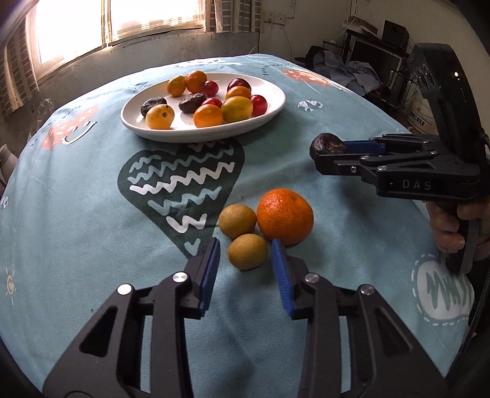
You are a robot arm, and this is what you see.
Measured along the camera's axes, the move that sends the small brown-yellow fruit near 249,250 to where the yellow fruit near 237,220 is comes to 1 centimetre left, 2 centimetres up and 1 centimetre forward.
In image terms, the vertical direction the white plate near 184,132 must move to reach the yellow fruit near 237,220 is down.
